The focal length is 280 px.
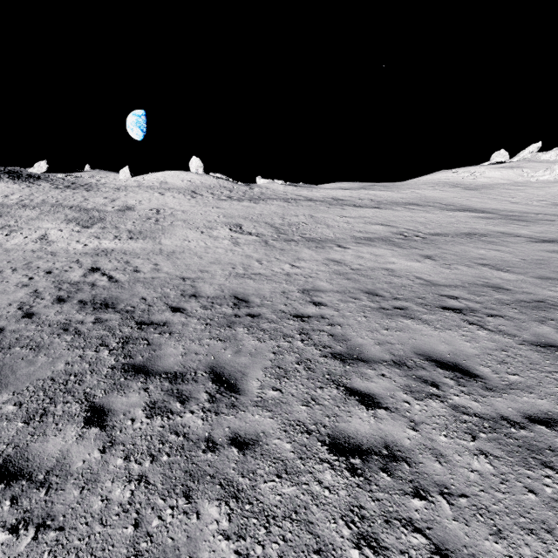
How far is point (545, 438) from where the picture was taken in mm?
3588

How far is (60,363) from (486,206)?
126 ft

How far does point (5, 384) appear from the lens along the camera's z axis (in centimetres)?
493

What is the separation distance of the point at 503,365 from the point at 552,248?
43.2ft

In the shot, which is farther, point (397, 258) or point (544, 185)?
point (544, 185)

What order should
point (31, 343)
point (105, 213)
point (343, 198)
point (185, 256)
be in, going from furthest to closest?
1. point (343, 198)
2. point (105, 213)
3. point (185, 256)
4. point (31, 343)

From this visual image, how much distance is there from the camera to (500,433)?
145 inches

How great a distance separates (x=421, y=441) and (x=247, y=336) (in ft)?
13.0

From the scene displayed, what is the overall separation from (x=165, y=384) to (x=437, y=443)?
423cm

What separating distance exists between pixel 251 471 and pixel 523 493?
2933mm

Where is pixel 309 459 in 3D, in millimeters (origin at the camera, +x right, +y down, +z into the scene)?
(379, 2203, 3414)

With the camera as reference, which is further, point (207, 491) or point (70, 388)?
point (70, 388)

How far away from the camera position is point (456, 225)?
67.7 feet

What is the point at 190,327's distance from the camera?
7.01 m

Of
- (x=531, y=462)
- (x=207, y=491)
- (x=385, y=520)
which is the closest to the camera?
(x=385, y=520)

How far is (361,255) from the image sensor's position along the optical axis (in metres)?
13.8

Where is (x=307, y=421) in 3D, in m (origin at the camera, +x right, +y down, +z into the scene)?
(0.40, 2.04, 3.98)

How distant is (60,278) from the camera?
37.7ft

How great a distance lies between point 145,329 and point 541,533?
24.0 feet

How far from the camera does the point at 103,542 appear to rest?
2633 millimetres

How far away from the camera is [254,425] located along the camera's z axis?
3.95 meters

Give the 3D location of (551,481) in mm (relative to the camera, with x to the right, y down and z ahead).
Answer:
(2995, 2228, 3066)

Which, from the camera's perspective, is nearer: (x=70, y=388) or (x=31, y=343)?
(x=70, y=388)
